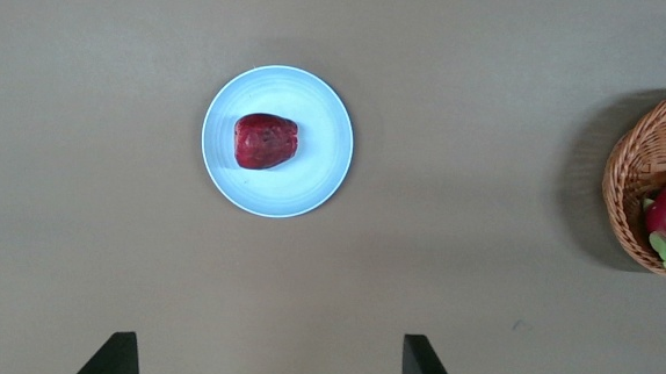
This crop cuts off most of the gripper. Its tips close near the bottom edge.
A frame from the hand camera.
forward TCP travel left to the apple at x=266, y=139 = 394 millimeters
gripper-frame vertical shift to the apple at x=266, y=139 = up: 90 millimeters
